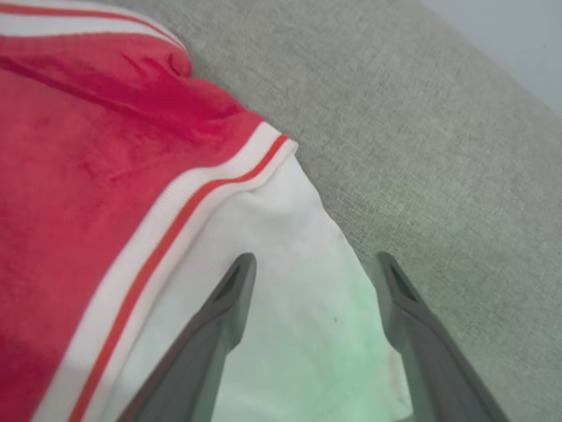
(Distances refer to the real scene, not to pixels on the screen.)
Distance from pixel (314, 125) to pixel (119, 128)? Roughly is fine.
~8 centimetres

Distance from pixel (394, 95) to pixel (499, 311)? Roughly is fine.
~13 centimetres

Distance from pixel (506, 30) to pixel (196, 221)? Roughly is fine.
~30 centimetres

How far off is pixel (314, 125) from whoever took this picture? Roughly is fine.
About 14 centimetres.

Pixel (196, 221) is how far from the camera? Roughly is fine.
That's 11 centimetres.

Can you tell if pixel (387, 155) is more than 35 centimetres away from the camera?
no

